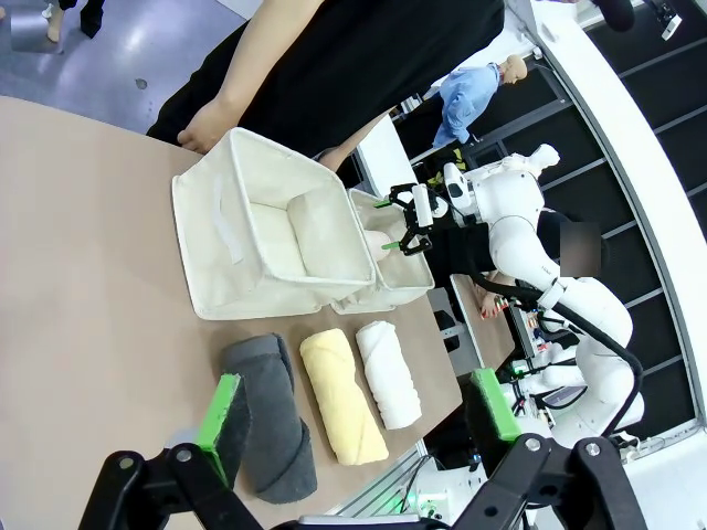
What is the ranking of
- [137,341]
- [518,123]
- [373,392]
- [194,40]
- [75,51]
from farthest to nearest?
[518,123] > [194,40] > [75,51] > [373,392] > [137,341]

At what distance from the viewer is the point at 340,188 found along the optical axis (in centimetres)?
70.2

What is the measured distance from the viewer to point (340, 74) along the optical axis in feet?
2.138

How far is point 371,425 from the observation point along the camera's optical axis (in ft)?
1.901

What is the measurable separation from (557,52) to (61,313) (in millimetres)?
5986

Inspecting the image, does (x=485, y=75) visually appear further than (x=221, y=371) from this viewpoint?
Yes

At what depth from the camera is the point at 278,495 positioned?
1.326ft

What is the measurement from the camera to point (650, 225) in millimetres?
3629

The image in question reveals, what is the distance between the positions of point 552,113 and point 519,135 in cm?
56.6

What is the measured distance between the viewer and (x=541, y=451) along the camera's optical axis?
0.085 metres

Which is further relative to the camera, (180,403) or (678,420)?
(678,420)

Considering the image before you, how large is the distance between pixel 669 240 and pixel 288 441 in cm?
475.4

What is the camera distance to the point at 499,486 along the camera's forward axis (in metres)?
0.075

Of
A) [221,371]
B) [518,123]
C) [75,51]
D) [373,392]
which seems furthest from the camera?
[518,123]

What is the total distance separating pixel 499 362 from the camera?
2.283 metres

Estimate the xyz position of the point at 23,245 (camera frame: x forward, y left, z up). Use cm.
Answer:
(30.7, 33.3, 2.6)

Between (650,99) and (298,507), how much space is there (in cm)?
577.1

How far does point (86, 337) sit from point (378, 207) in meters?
0.665

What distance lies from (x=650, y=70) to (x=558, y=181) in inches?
90.60

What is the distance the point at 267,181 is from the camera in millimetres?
627

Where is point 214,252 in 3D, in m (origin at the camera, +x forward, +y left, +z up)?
(0.488, 0.175, 0.024)

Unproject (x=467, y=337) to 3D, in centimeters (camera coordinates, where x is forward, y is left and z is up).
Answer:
(215.9, -64.3, -36.9)

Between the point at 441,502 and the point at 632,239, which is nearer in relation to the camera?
the point at 441,502
